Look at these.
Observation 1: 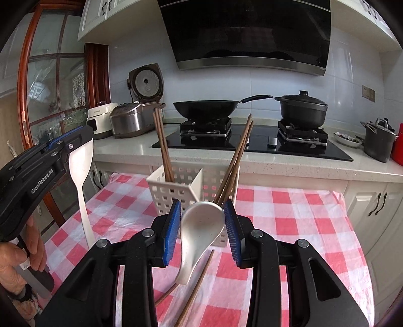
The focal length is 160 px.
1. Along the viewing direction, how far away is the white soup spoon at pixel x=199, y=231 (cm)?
Approx. 12.6 cm.
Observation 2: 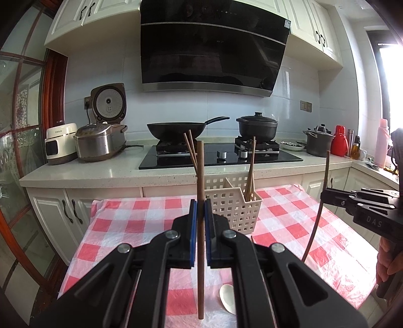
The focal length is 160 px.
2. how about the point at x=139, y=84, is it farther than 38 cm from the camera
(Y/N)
Y.
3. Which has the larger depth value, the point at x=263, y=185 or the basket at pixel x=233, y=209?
The point at x=263, y=185.
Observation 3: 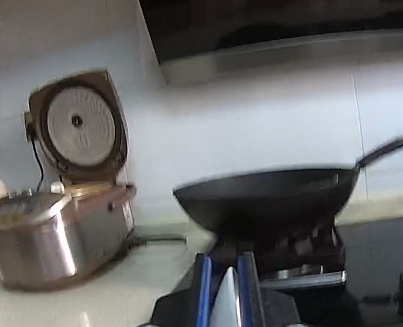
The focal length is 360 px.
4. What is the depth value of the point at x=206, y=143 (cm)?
Approx. 90.3 cm.
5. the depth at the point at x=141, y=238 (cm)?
Approx. 87.4 cm.
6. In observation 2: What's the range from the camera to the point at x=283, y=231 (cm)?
Approx. 36.9 cm.
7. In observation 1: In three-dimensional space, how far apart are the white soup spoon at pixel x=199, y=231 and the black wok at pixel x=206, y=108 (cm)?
Approx. 56.2 cm.
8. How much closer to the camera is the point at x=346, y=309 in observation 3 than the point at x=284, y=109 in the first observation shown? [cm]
18.1 cm.
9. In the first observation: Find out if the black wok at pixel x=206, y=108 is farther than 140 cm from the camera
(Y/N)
N.
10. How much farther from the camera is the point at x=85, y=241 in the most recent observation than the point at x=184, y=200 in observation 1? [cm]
40.6 cm.
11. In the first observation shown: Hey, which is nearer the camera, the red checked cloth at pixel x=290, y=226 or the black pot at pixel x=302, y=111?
The red checked cloth.
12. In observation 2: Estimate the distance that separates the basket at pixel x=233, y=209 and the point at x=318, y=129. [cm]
Approx. 95.9 cm.
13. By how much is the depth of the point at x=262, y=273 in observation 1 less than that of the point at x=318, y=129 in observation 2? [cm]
77.9 cm.
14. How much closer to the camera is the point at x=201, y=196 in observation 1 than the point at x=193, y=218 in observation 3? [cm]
25.6 cm.
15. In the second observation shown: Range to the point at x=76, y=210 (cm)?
Approx. 51.9 cm.
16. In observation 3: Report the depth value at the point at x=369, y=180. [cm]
Approx. 81.6 cm.
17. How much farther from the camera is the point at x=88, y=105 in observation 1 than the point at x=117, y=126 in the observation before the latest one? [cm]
27.3 cm.
